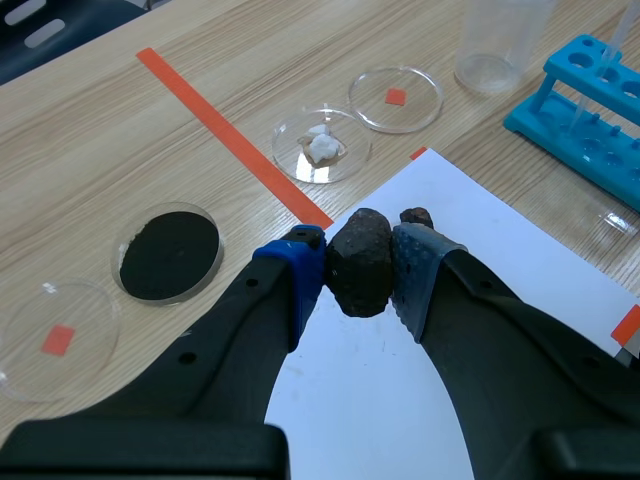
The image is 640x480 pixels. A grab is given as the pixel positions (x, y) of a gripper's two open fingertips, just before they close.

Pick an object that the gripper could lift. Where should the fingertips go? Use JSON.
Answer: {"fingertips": [[286, 158], [356, 136]]}

